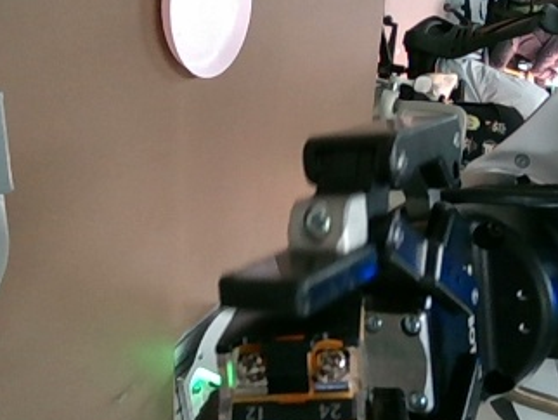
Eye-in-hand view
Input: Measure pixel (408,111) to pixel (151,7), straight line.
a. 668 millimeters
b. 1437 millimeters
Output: a
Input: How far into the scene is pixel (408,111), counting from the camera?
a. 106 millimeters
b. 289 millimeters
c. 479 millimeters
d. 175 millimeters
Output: d
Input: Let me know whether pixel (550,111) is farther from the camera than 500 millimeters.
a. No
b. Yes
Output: a
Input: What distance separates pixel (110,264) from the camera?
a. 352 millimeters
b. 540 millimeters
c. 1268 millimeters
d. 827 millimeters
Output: d
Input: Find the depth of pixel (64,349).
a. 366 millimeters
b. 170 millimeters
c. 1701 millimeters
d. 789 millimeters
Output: d
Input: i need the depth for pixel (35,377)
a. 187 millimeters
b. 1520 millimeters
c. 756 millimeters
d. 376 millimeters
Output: c
